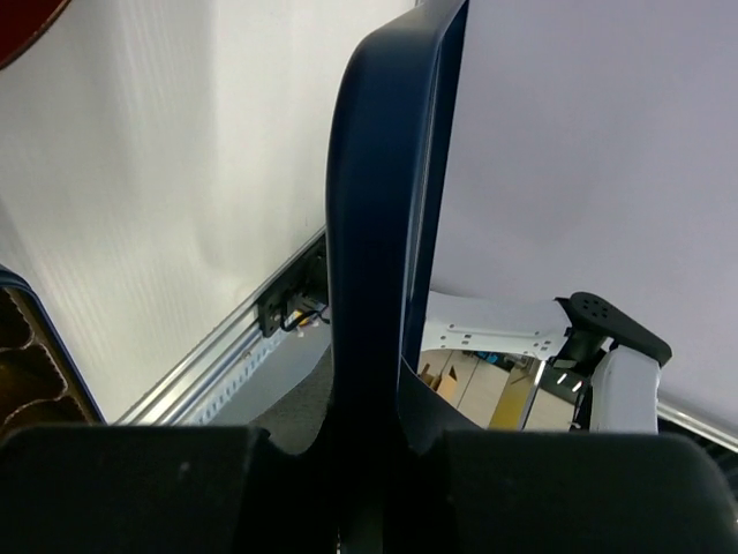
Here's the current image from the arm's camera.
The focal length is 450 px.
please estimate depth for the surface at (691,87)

0.520m

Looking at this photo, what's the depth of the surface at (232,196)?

0.368m

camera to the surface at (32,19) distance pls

0.173m

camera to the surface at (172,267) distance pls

0.339m

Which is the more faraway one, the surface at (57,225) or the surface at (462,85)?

The surface at (462,85)

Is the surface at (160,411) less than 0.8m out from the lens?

Yes

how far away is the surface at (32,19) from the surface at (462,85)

0.569m

